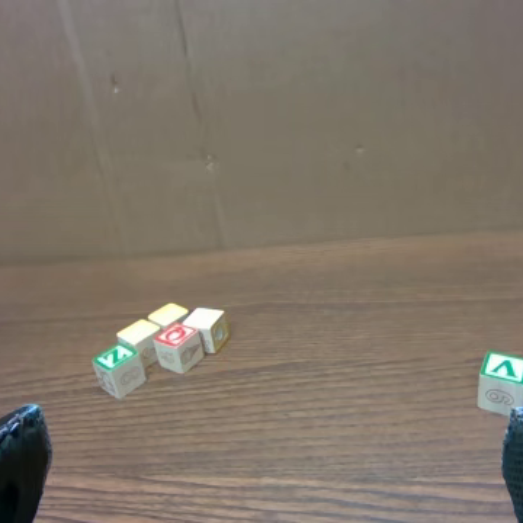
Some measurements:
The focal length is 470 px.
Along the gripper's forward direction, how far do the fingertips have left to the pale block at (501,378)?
18.0 centimetres
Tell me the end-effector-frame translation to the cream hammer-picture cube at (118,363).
left: 13.1 centimetres, down: 17.1 centimetres, forward: 24.8 centimetres
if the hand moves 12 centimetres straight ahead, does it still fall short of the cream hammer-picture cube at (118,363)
yes
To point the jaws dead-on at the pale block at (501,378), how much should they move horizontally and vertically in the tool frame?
right: 15.1 centimetres, down: 13.0 centimetres
